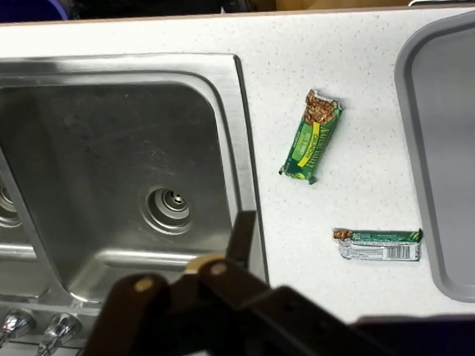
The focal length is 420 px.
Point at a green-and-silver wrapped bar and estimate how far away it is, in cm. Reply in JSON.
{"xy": [381, 246], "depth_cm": 62.6}
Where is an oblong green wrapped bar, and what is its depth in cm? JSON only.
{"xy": [312, 142], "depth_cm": 54.5}
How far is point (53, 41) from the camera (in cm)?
56.0
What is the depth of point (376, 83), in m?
0.516
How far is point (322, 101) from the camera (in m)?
0.521
